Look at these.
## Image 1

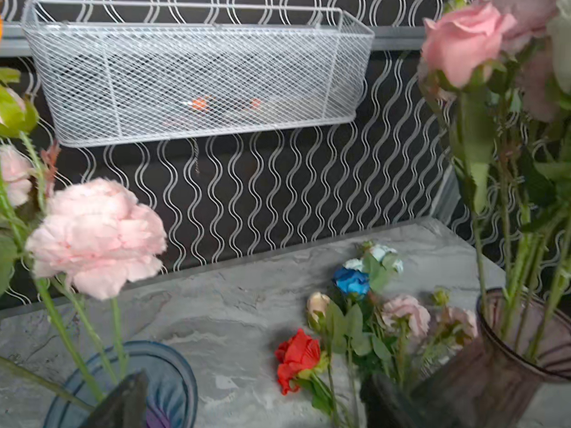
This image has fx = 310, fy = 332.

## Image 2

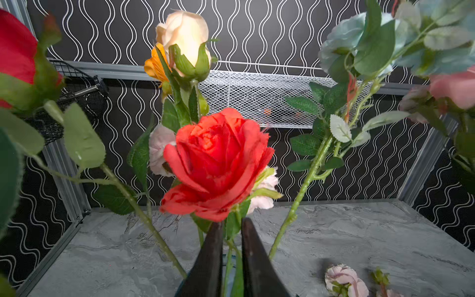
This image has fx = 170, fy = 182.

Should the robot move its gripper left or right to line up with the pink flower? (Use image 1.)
left
